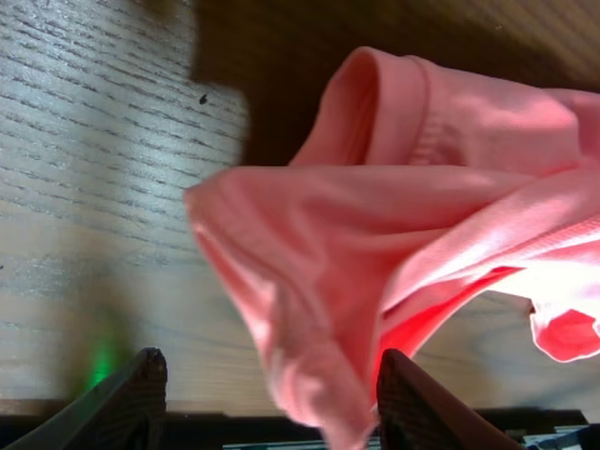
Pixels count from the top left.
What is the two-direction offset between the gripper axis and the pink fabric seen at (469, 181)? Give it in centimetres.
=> right 6.1 centimeters, up 3.1 centimeters
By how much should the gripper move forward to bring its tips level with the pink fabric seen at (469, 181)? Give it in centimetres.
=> 4.3 centimeters
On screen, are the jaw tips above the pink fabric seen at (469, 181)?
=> no
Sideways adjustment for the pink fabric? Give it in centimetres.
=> right 6.1 centimeters
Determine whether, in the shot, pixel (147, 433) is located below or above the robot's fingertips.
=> below
